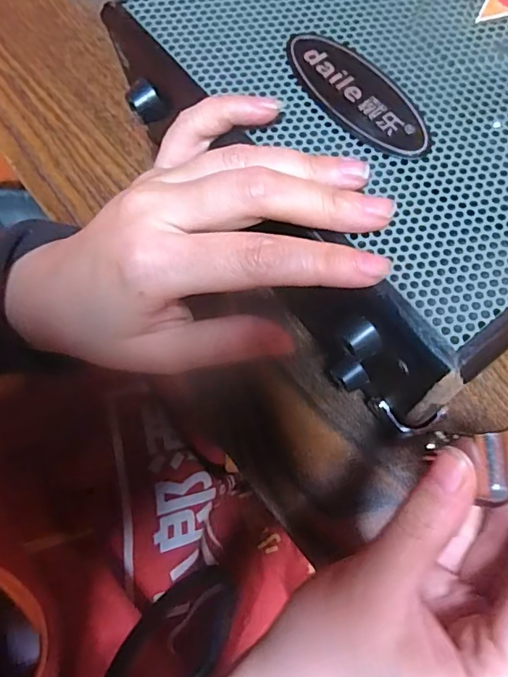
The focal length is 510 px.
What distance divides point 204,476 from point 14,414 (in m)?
0.126

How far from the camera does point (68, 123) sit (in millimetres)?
329

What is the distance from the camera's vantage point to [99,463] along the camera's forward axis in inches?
12.91

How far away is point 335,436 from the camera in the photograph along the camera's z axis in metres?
0.244

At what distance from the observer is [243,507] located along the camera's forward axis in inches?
16.24

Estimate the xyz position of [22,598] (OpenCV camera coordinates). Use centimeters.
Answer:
(-7.7, 9.1, 18.3)

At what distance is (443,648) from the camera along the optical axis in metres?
0.139

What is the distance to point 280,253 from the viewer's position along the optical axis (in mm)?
156

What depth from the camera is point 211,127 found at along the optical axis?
0.603 feet

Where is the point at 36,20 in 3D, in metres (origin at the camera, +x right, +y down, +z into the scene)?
(-0.138, -0.208, 0.363)

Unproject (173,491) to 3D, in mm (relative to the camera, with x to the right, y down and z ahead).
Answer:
(-48, 103, 339)

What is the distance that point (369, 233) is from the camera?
0.169 meters

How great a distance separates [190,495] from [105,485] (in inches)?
2.18

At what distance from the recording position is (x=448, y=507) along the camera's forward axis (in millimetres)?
139

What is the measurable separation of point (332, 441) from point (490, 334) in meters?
0.112

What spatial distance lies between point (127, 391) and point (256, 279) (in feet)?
0.680
